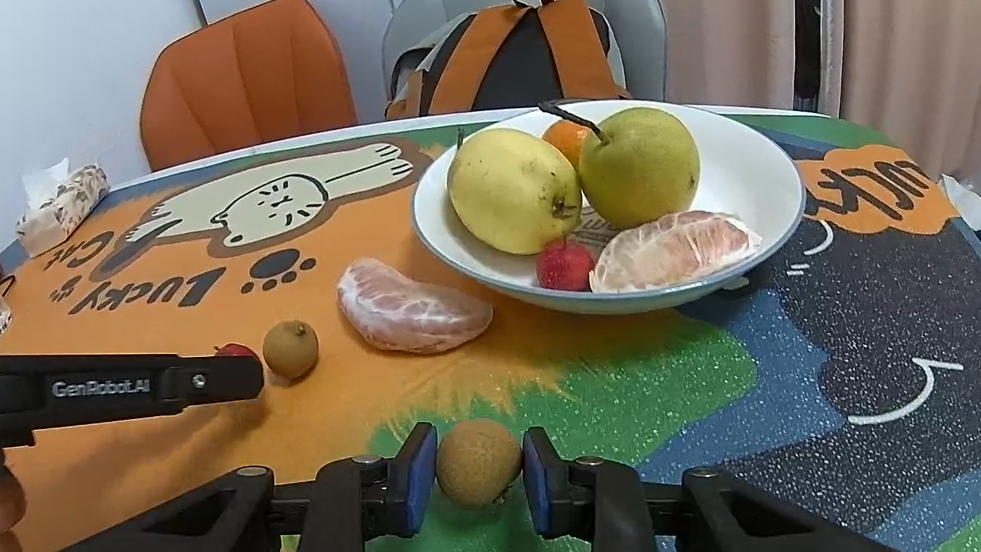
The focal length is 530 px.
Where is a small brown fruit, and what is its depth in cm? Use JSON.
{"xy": [480, 454], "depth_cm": 13.2}
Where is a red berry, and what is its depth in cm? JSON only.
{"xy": [567, 262], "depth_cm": 23.1}
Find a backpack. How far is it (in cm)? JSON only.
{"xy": [519, 55], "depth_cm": 65.7}
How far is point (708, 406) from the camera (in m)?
0.189
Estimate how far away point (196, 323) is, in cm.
30.2
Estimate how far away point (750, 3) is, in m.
1.126
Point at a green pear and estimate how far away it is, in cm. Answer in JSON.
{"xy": [637, 167], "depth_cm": 21.5}
